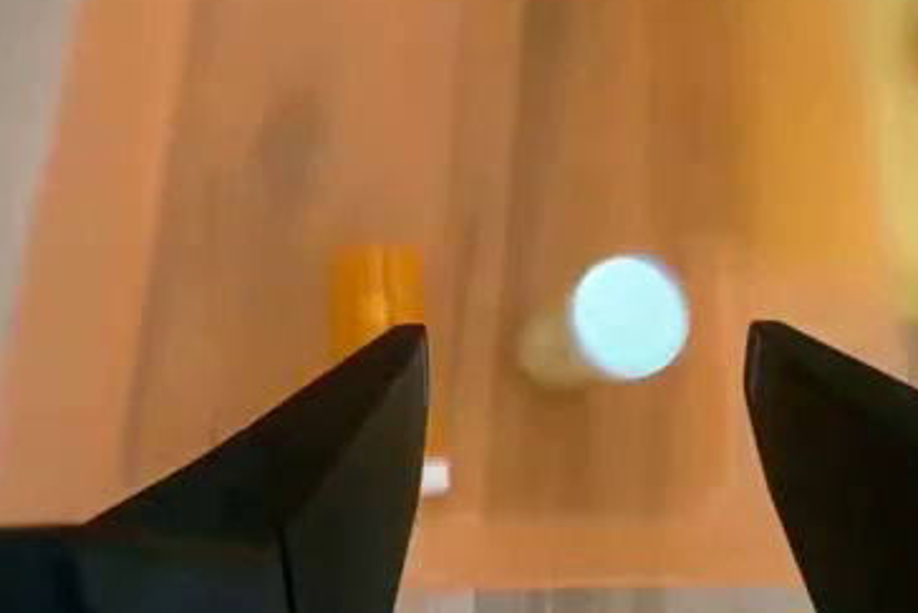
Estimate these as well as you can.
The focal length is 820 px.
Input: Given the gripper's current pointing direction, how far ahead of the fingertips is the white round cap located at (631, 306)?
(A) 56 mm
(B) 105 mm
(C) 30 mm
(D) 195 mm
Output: A
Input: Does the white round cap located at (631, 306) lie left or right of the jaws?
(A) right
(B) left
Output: A
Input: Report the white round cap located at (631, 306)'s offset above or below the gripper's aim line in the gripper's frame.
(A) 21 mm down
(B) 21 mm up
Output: A
